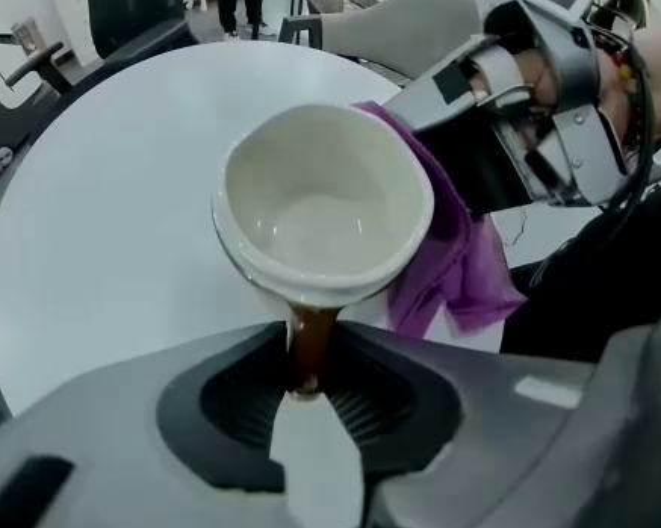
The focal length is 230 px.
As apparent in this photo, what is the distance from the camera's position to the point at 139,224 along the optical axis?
0.169m

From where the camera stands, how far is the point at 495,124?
129 millimetres

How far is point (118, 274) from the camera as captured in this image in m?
0.157

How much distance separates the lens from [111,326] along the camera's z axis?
0.488ft

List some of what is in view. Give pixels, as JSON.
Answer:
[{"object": "mug", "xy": [325, 208]}, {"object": "brown handle", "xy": [309, 351]}, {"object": "cloth", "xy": [456, 260]}]

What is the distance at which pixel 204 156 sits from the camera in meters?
0.196

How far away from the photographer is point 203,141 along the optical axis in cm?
19.9
